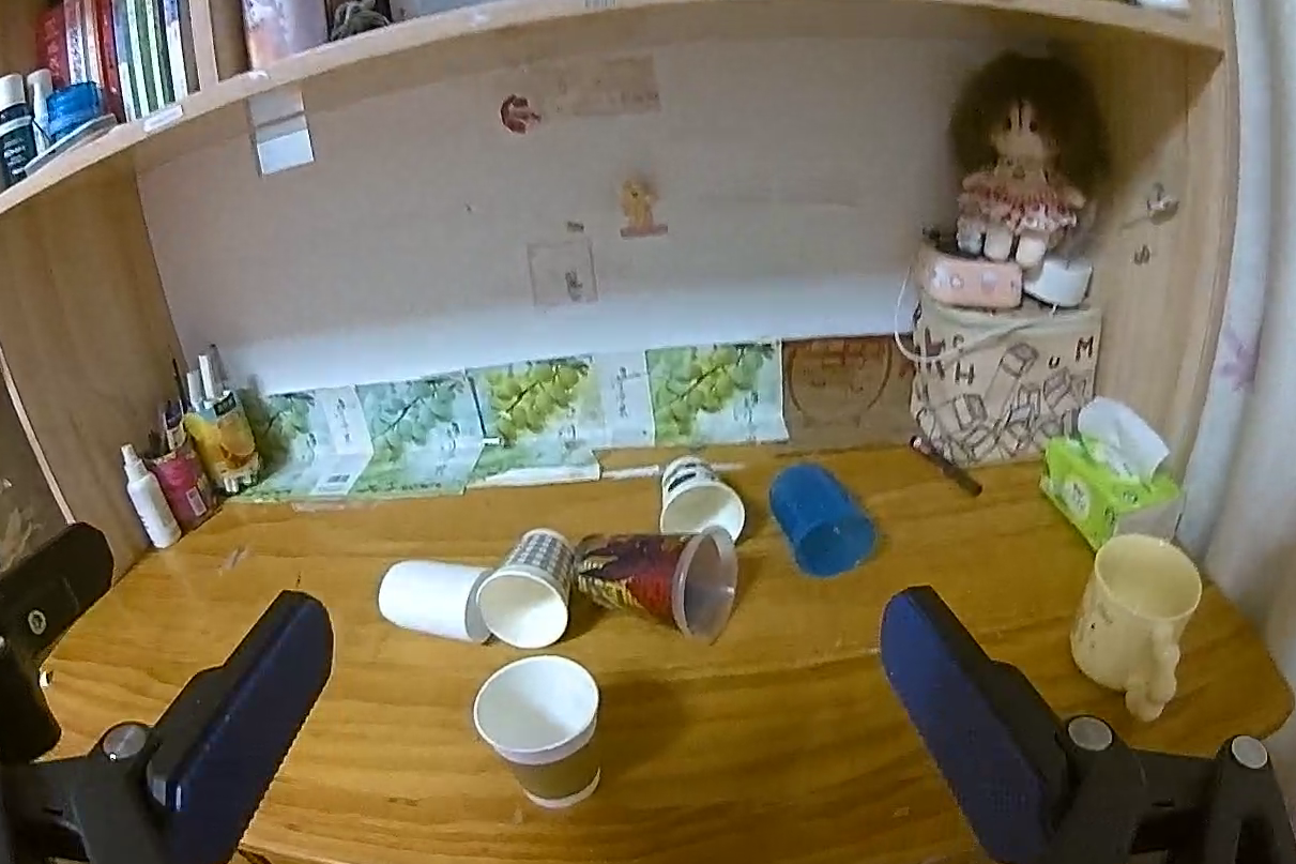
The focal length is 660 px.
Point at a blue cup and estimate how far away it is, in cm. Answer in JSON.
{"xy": [827, 533], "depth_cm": 52.6}
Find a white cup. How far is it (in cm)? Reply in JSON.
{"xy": [1143, 591], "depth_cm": 36.9}
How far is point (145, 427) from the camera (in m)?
0.70
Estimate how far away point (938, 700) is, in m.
0.09
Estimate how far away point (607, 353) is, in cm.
76.4
